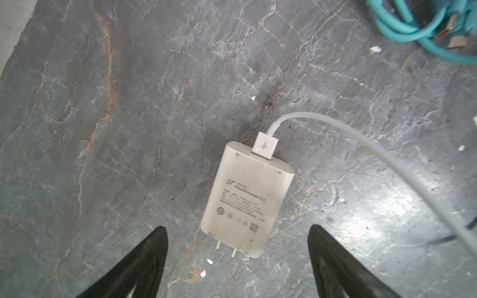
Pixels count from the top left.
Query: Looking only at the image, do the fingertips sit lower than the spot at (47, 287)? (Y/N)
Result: N.
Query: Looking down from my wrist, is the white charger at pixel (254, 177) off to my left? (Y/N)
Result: N.
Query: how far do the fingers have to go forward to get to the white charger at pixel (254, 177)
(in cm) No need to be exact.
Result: Roughly 2 centimeters.
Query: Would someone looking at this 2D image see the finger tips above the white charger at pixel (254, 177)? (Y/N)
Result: N.
